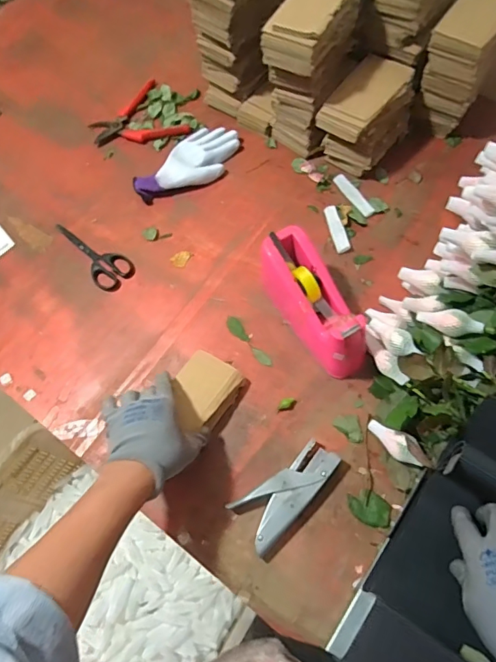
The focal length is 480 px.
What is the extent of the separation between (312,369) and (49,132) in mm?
676

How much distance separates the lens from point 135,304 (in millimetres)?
755

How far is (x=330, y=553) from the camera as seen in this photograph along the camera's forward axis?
583mm

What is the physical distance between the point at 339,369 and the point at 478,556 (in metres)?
0.273

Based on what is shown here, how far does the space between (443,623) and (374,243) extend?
52.9cm

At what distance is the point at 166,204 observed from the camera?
2.722 ft

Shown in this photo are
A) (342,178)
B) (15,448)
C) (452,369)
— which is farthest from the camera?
(15,448)

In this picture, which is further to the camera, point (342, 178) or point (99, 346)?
point (342, 178)

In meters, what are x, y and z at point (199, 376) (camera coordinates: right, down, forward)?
(-0.067, 0.064, 0.662)

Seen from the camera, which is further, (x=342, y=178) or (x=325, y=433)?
(x=342, y=178)

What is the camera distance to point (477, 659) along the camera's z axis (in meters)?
0.461

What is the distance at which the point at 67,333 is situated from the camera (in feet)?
2.450

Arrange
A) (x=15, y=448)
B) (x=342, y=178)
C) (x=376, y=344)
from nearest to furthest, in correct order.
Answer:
(x=376, y=344)
(x=342, y=178)
(x=15, y=448)

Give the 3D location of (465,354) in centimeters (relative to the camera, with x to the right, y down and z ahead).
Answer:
(27.8, 3.0, 59.8)

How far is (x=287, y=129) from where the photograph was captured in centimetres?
85.0

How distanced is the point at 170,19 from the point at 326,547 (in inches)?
42.41

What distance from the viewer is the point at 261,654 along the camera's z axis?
532 mm

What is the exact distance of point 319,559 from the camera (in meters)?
0.581

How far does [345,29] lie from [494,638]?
2.557 feet

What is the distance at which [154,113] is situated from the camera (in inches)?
36.30

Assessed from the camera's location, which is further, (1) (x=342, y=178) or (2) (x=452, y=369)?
(1) (x=342, y=178)

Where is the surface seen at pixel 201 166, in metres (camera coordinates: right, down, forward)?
(-0.081, -0.287, 0.837)

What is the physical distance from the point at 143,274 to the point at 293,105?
1.217 feet
